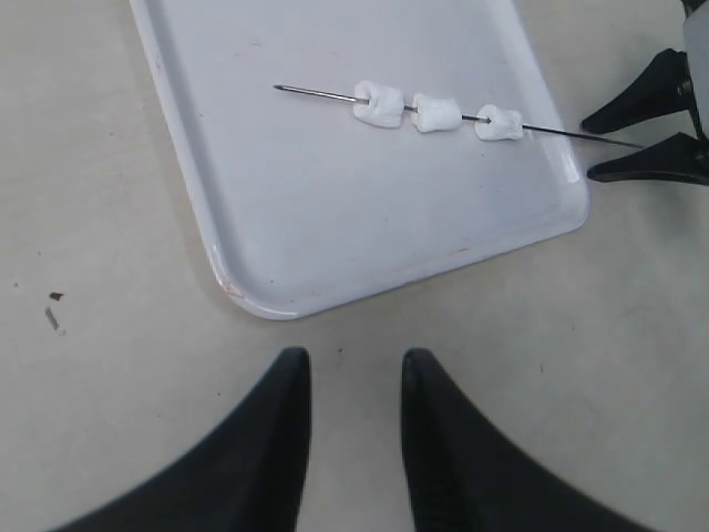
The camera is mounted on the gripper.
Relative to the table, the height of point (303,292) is 0.0 cm.
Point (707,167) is 7.2 cm above the table.
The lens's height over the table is 22.5 cm.
